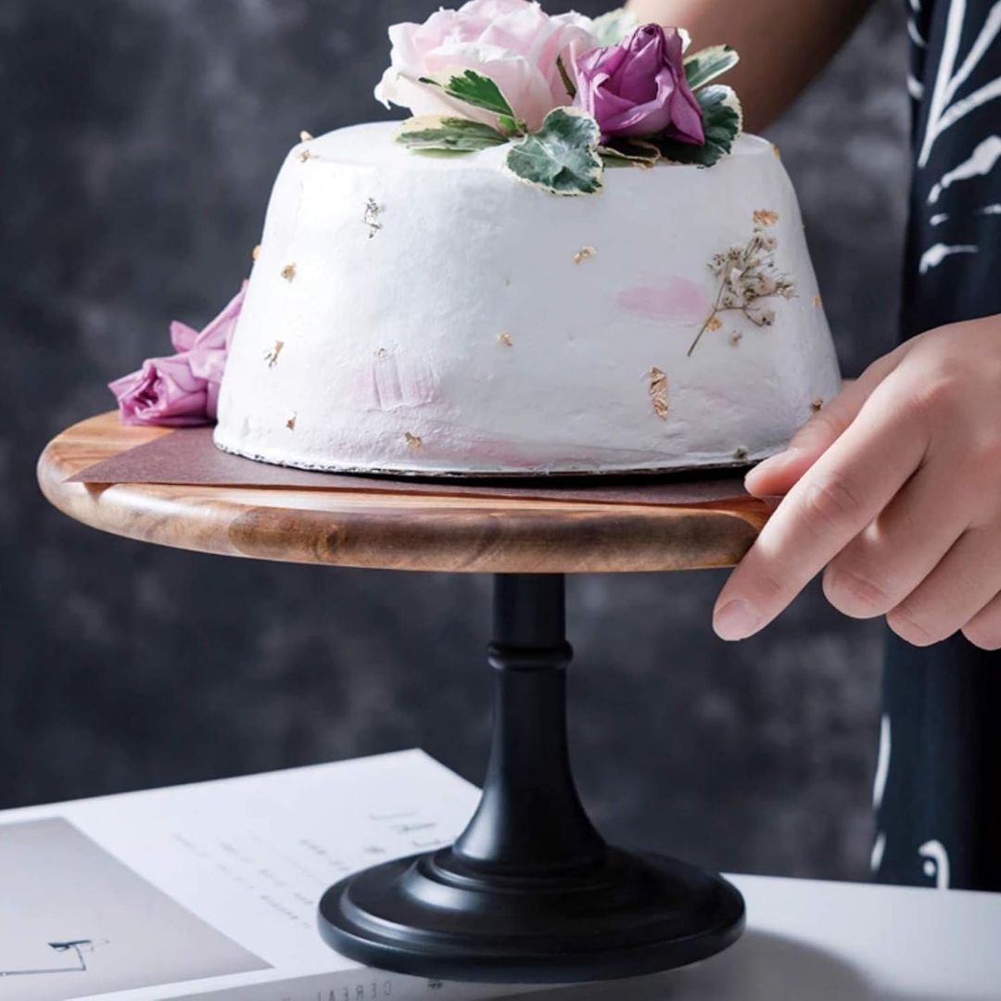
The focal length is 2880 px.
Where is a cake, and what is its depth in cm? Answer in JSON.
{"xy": [521, 320], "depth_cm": 82.7}
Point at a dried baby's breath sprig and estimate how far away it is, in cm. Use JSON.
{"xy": [748, 278], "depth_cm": 85.4}
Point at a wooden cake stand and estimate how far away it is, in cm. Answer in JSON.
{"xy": [528, 785], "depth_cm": 90.0}
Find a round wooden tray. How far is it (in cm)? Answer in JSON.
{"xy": [393, 518], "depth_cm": 74.3}
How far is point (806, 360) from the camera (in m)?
0.877
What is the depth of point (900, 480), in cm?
74.7
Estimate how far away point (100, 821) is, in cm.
101.3
